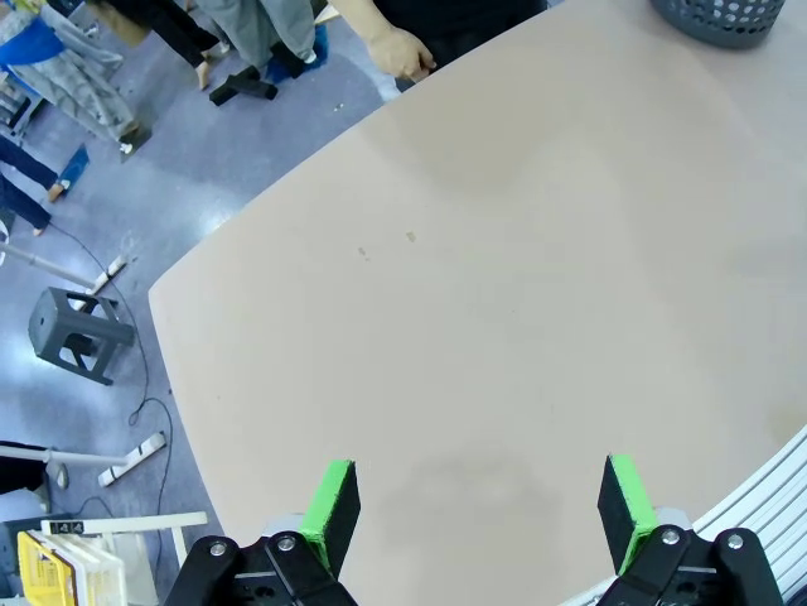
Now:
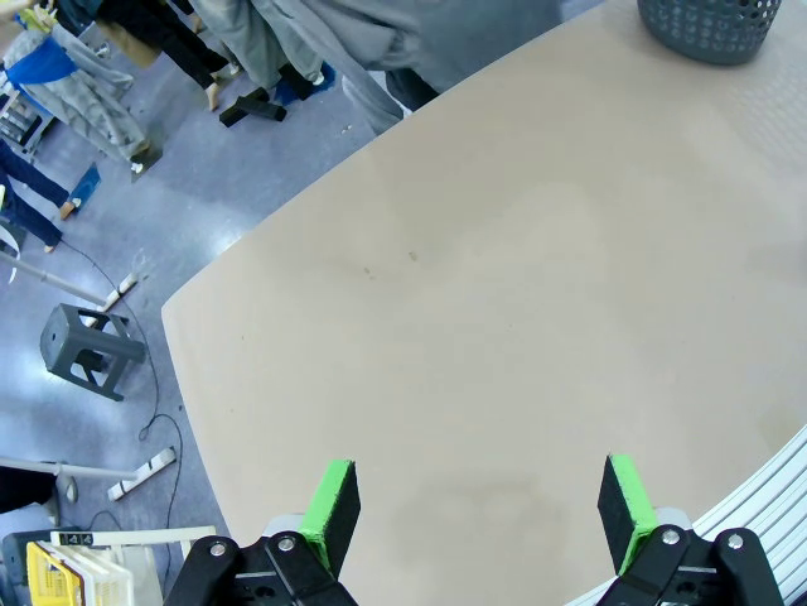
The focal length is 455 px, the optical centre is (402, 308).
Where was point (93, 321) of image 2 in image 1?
[82, 304]
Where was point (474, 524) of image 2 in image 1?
[474, 517]
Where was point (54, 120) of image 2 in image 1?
[43, 102]
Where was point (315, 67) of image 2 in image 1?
[308, 45]
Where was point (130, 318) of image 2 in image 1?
[119, 301]
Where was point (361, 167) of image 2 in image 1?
[355, 143]
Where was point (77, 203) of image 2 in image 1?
[66, 185]
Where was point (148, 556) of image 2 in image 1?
[139, 543]
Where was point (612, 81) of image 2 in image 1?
[618, 60]
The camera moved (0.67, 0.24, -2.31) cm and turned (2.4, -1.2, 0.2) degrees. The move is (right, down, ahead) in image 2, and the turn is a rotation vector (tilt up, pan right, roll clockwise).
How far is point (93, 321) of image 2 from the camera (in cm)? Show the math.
In image 1: (82, 304)
Lens distortion: too large to triangulate
Estimated depth ≈ 186.4 cm
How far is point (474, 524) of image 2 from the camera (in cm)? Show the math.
In image 1: (474, 517)
Lens distortion: too large to triangulate
Estimated depth ≈ 41.1 cm
